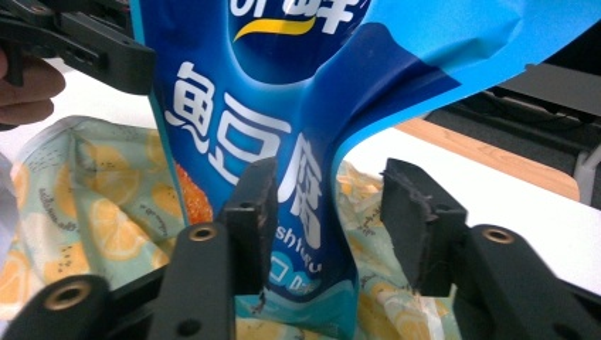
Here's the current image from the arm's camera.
Range to the pouch @ 91,199 (millimetres)?
=> 192 millimeters
Depth to the spot at pixel 104,258, please. [millimetres]
=> 176 millimeters
Estimate the distance between the camera and the spot at pixel 97,247. [millimetres]
=> 176 millimeters
